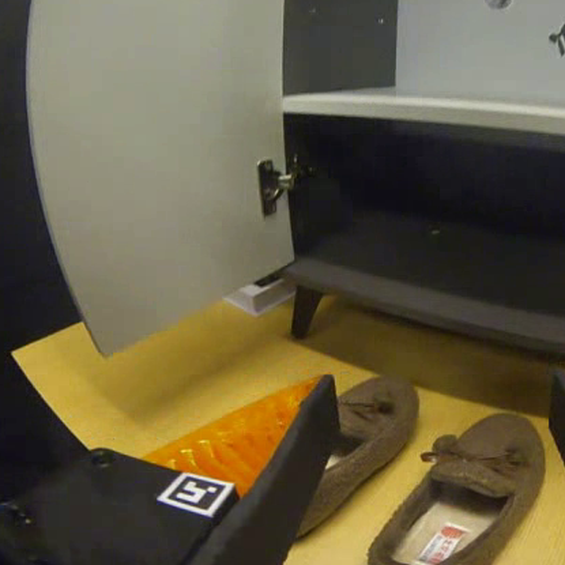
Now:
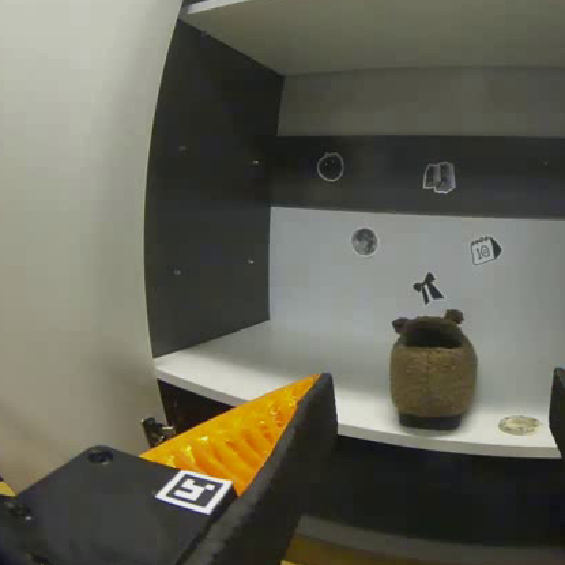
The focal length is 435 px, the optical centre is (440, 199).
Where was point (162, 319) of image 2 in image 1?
[295, 61]
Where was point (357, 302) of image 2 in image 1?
[491, 53]
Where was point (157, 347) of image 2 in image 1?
[288, 89]
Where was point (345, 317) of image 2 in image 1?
[478, 67]
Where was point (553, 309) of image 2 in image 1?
out of view
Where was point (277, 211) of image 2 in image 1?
out of view
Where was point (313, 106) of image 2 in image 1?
out of view
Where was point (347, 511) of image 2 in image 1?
[481, 267]
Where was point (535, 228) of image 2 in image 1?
out of view
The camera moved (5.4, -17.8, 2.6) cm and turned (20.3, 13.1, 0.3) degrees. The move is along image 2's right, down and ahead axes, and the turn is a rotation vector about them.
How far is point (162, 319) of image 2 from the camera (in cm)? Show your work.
In image 1: (295, 61)
Lens distortion: too large to triangulate
Estimated depth ~ 41.6 cm
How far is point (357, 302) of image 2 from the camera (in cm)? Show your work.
In image 1: (491, 53)
Lens distortion: too large to triangulate
Estimated depth ~ 63.0 cm
